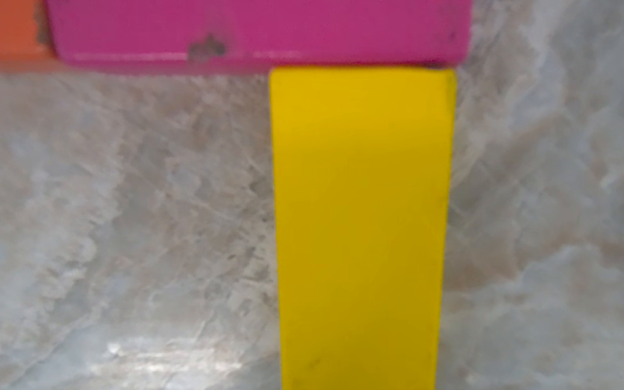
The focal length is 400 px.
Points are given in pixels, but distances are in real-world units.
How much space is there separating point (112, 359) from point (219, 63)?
0.07 m

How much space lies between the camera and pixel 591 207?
0.08 meters

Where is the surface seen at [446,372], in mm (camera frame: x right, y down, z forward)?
(31, 38, 85)

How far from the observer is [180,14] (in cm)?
6.8

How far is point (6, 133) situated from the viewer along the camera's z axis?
0.09m

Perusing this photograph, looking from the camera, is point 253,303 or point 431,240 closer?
point 431,240

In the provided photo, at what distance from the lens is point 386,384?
70mm

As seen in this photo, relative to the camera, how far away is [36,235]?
0.09 metres

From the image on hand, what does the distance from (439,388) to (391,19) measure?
71 mm

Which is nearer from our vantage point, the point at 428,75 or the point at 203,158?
the point at 428,75

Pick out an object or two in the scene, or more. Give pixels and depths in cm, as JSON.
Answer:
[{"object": "yellow block", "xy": [359, 242], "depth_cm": 6.8}]

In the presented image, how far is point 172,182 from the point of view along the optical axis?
0.09 metres

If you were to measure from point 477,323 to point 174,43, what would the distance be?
0.247 ft

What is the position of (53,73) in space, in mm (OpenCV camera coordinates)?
(-46, -20, 85)

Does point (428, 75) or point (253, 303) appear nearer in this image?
point (428, 75)

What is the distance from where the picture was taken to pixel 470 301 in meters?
0.08

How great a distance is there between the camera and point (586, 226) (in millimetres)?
78
